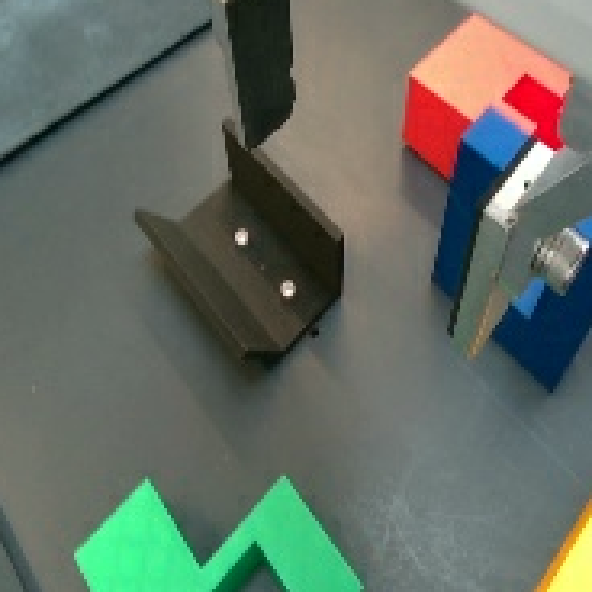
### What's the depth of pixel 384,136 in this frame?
16.8 inches.

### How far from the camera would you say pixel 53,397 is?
13.2 inches.

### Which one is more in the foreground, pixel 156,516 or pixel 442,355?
Pixel 156,516.

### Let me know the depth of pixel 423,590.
10.5 inches.

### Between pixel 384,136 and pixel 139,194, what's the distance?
8.1 inches.

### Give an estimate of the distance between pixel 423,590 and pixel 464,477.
2.2 inches.

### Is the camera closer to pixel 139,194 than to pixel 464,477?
No.

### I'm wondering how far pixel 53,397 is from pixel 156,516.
4.6 inches.

